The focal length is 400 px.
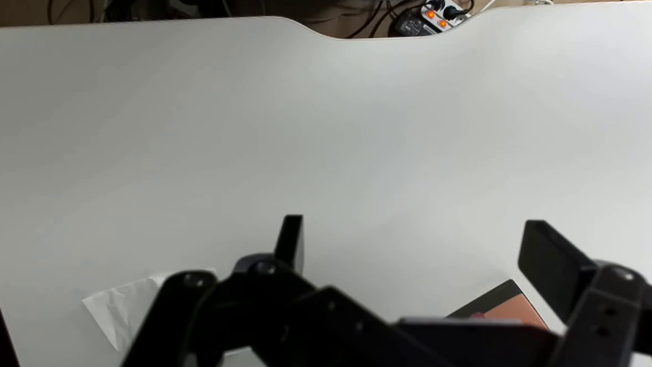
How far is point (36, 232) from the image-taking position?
60.1 centimetres

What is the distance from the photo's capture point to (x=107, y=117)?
54.8 centimetres

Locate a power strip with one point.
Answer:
(438, 12)

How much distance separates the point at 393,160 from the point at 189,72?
0.288 m

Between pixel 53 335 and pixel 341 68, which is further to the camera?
pixel 53 335

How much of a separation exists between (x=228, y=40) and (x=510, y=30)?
0.349 meters

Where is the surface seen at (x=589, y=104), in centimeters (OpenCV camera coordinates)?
(34.0, -10.1, 51.3)

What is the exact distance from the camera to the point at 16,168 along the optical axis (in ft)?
1.886

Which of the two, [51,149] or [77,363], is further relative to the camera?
[77,363]

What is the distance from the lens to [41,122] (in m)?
0.554

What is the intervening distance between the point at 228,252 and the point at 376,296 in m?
0.227

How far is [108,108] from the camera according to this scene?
1.786 feet

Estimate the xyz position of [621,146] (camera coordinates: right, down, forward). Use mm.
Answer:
(392, -49, 525)

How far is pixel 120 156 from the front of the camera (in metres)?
0.561

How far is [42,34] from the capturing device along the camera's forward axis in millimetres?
523

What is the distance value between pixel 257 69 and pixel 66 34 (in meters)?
0.241

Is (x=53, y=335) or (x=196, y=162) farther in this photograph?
(x=53, y=335)

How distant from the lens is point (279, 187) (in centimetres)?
56.2
